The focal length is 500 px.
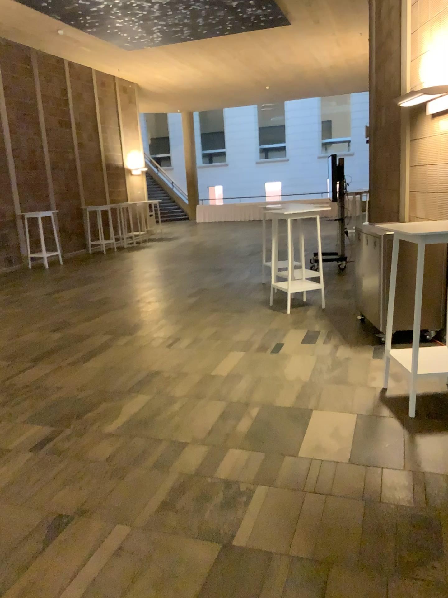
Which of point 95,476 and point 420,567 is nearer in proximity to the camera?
point 420,567

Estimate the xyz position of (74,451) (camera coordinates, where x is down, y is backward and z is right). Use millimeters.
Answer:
(951, -3002, -891)

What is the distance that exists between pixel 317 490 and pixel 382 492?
1.03ft

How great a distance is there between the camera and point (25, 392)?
12.8 ft

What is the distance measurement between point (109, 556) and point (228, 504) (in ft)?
1.94

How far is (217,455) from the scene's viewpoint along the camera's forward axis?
2846 mm

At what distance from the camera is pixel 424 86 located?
15.1 ft

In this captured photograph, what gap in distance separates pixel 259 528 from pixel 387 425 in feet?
3.97

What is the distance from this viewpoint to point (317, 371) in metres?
4.00

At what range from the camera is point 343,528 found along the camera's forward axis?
7.25ft

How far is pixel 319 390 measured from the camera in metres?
3.65

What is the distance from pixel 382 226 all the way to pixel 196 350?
6.94ft

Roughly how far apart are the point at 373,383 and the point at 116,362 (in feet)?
7.20

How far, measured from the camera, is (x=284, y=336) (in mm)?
4906

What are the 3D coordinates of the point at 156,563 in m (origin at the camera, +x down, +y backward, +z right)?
(1.12, -2.06, -0.28)

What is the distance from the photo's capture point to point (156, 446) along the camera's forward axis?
9.81 ft

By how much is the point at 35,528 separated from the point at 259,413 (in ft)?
5.02

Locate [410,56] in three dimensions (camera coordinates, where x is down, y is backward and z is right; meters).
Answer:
(-2.22, -4.69, 1.76)

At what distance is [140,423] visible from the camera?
3.30 metres
